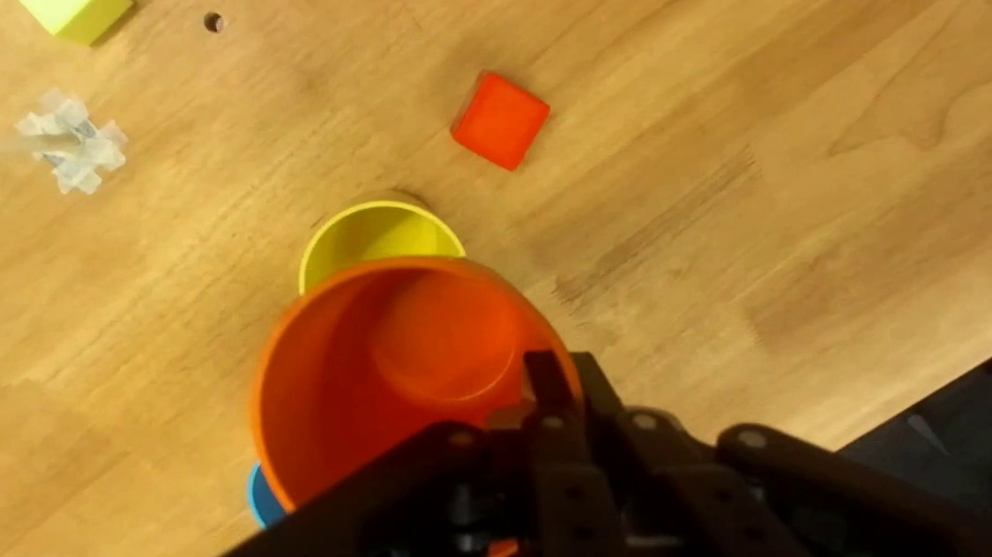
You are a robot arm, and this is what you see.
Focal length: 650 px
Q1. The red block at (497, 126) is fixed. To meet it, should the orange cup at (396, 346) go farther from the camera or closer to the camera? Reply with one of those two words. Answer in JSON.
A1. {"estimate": "farther"}

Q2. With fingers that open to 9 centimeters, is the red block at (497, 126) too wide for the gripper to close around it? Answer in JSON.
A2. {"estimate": false}

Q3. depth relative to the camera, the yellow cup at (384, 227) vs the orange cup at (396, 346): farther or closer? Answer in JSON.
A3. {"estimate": "farther"}

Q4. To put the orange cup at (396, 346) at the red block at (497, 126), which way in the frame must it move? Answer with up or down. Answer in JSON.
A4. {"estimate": "up"}

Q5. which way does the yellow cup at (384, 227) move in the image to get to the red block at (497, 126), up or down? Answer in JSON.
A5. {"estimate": "up"}

